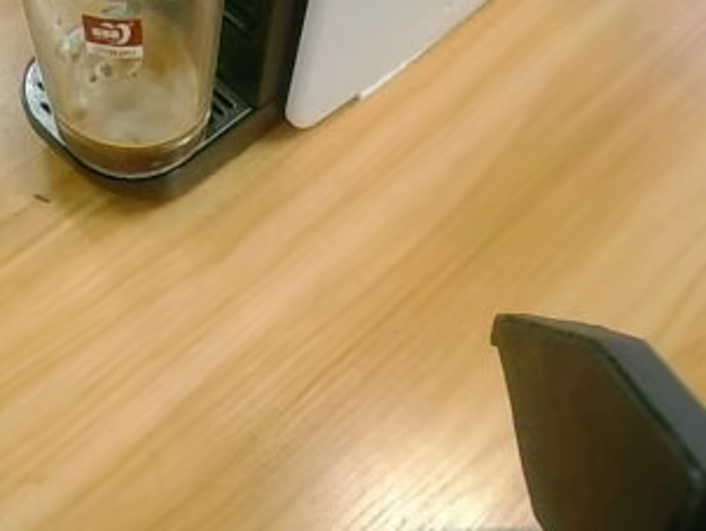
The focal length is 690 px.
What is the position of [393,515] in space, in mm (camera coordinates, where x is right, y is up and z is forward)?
(17, -96, 263)

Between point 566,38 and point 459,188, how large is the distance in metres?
0.123

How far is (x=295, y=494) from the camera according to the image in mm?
257

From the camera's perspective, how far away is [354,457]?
272mm

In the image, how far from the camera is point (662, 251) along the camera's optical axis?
36.5 centimetres

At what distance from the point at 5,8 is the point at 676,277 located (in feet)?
1.132

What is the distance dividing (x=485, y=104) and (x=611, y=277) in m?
0.107

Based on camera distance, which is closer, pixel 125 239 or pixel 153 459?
pixel 153 459

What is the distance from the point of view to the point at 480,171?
0.364m

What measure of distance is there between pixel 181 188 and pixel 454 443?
16.0 cm

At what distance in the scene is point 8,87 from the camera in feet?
1.062

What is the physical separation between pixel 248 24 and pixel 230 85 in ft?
0.108

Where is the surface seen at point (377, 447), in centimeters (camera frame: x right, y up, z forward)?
(1.1, -7.2, 27.6)

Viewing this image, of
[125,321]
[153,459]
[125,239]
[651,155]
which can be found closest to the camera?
[153,459]

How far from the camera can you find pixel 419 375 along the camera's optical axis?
0.979 feet

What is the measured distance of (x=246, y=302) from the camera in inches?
11.66

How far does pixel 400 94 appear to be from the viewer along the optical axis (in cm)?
37.8

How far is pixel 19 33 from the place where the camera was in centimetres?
34.2

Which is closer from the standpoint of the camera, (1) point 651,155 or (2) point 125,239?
(2) point 125,239

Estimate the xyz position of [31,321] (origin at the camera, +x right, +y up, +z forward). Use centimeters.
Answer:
(-12.9, -2.0, 26.7)

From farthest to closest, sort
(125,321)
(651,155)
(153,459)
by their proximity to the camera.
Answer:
(651,155) → (125,321) → (153,459)

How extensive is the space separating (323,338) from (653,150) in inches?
8.08
